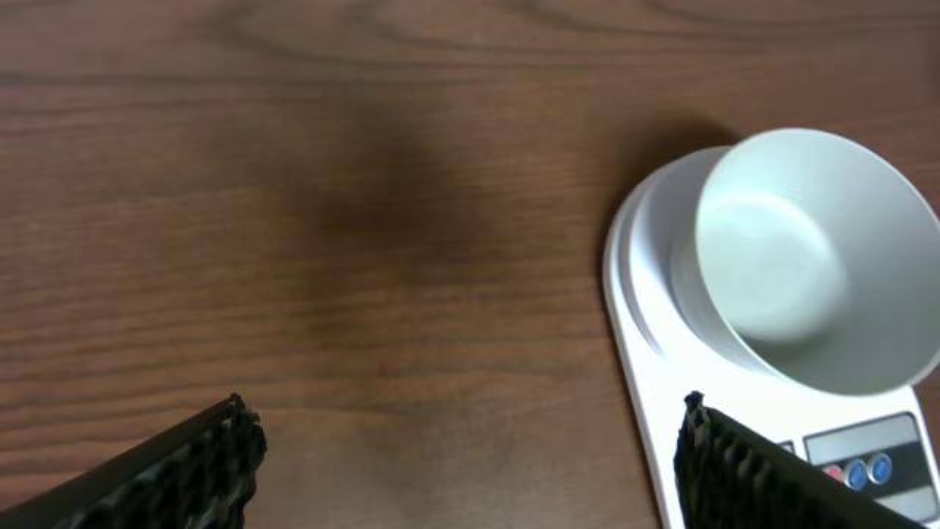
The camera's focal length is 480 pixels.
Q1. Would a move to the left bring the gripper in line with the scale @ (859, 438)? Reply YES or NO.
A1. NO

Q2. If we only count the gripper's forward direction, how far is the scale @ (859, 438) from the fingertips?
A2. 11.2 centimetres

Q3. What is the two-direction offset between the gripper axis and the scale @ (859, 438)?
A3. right by 20.4 centimetres, down by 11.9 centimetres

